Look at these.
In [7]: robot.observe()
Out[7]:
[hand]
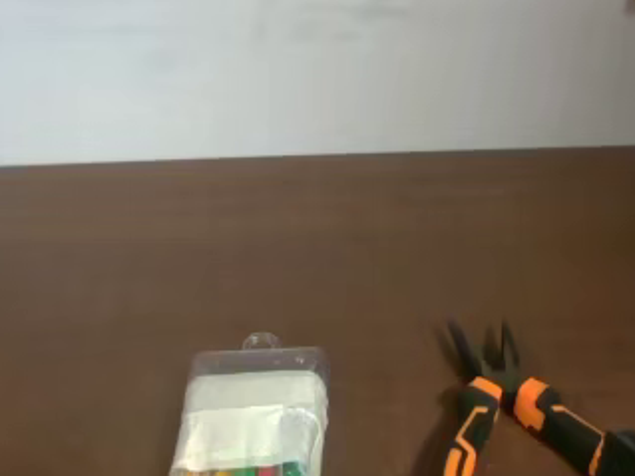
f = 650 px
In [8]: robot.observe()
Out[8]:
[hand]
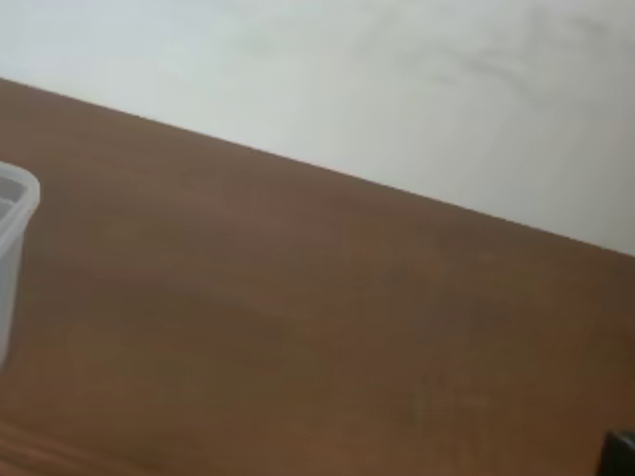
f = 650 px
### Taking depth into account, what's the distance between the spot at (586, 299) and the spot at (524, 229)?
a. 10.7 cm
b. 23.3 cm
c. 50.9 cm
a.

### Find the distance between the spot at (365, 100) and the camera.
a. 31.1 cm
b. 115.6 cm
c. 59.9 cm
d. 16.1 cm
c.

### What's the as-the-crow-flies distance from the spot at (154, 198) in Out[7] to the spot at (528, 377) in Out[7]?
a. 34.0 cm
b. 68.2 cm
a.

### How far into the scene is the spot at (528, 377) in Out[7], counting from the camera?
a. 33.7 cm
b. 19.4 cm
a.

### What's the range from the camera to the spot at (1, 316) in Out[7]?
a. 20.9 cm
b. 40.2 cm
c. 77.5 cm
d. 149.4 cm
b.

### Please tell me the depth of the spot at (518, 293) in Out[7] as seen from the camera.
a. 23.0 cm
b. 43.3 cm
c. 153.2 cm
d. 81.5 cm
b.

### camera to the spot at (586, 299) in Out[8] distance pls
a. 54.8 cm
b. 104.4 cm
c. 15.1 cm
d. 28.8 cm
a.

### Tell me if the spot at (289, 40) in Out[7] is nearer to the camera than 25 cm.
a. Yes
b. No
b.

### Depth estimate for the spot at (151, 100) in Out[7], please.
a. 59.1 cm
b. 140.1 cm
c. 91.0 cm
a.

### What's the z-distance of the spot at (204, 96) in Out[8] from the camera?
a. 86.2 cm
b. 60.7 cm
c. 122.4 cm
b.

